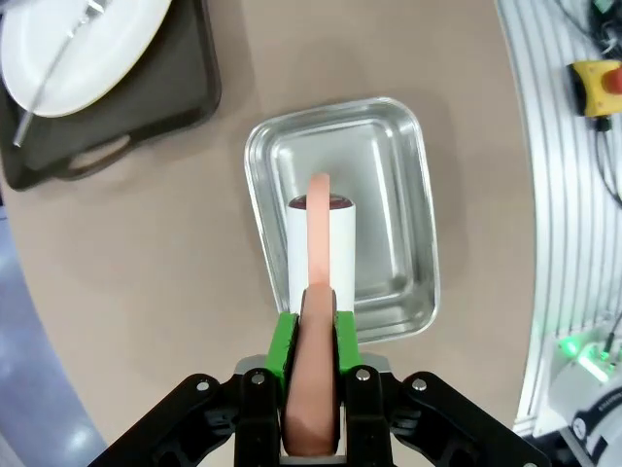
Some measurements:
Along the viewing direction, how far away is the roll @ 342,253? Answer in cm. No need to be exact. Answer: 21 cm
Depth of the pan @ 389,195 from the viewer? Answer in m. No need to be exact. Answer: 0.30 m
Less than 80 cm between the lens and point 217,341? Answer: Yep
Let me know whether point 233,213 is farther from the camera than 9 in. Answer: Yep
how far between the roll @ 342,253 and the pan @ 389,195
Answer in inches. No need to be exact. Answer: 4 in
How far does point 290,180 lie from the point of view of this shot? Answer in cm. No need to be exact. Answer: 30 cm
